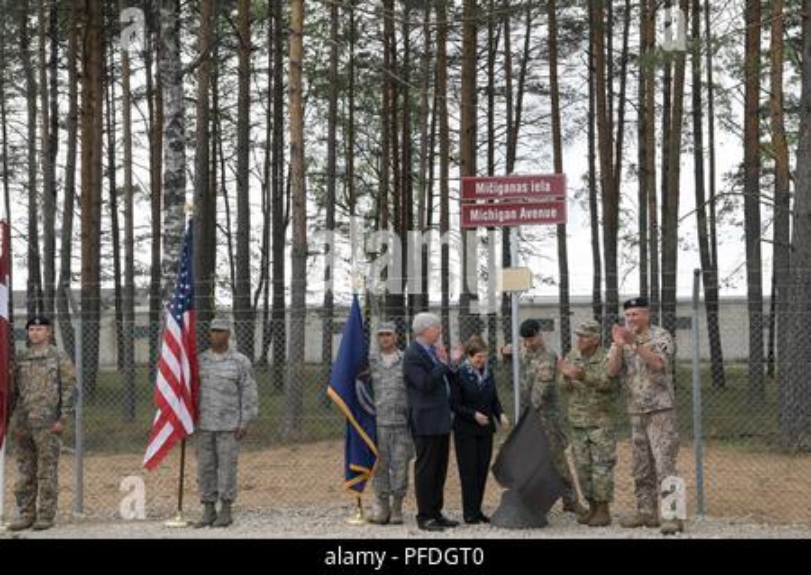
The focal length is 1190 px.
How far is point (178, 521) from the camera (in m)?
9.887
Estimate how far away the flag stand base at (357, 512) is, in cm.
996.9
